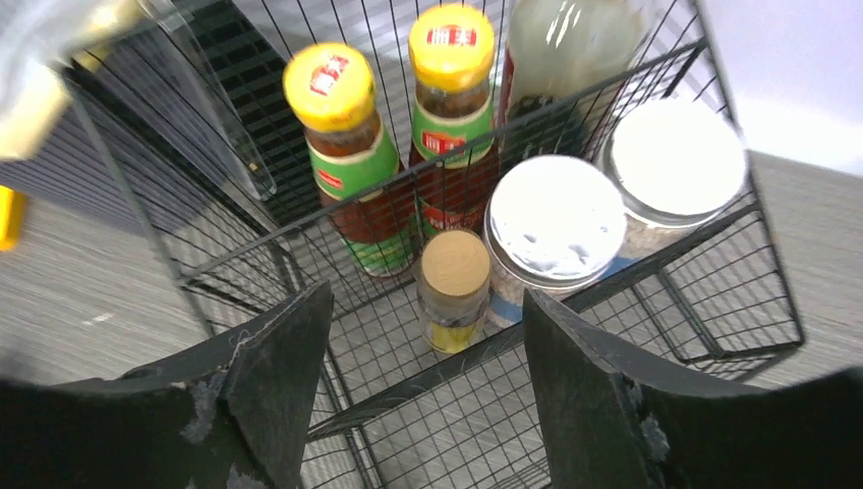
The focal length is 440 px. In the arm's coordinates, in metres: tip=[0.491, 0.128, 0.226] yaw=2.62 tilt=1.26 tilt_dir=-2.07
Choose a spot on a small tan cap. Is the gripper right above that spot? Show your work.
Small tan cap: pixel (457, 262)
Where the gripper would land: (435, 337)
Offset right in the image ≈ 0.012 m
Offset up in the image ≈ 0.020 m
Image right, in the arm's axes = (cos(yaw), sin(yaw)) = (cos(2.62), sin(2.62)) = (-0.867, 0.498)
Image up, in the arm's axes = (-sin(yaw), cos(yaw)) = (-0.498, -0.867)
Move = offset right · image right + offset up · image up = 0.012 · (-0.867, 0.498) + 0.020 · (-0.498, -0.867) = (-0.020, -0.011) m
Goal = tip + move = (0.491, 0.128) + (-0.020, -0.011) = (0.471, 0.117) m
Distance to move = √((-0.020)² + (-0.011)²) = 0.023 m
Lined up (within 0.02 m)? 0.023 ≥ 0.02, so no
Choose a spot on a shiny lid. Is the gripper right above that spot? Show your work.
Shiny lid: pixel (556, 206)
Where the gripper would land: (435, 337)
Offset right in the image ≈ 0.053 m
Offset up in the image ≈ 0.044 m
Image right, in the arm's axes = (cos(yaw), sin(yaw)) = (cos(2.62), sin(2.62)) = (-0.867, 0.498)
Image up, in the arm's axes = (-sin(yaw), cos(yaw)) = (-0.498, -0.867)
Move = offset right · image right + offset up · image up = 0.053 · (-0.867, 0.498) + 0.044 · (-0.498, -0.867) = (-0.068, -0.012) m
Goal = tip + move = (0.491, 0.128) + (-0.068, -0.012) = (0.423, 0.116) m
Distance to move = √((-0.068)² + (-0.012)²) = 0.069 m
Lined up (within 0.02 m)? 0.069 ≥ 0.02, so no
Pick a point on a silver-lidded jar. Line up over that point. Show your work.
Silver-lidded jar: pixel (673, 155)
Where the gripper would land: (435, 337)
Offset right in the image ≈ 0.105 m
Offset up in the image ≈ 0.066 m
Image right, in the arm's axes = (cos(yaw), sin(yaw)) = (cos(2.62), sin(2.62)) = (-0.867, 0.498)
Image up, in the arm's axes = (-sin(yaw), cos(yaw)) = (-0.498, -0.867)
Move = offset right · image right + offset up · image up = 0.105 · (-0.867, 0.498) + 0.066 · (-0.498, -0.867) = (-0.124, -0.005) m
Goal = tip + move = (0.491, 0.128) + (-0.124, -0.005) = (0.367, 0.123) m
Distance to move = √((-0.124)² + (-0.005)²) = 0.124 m
Lined up before the move (within 0.02 m)? 0.124 ≥ 0.02, so no
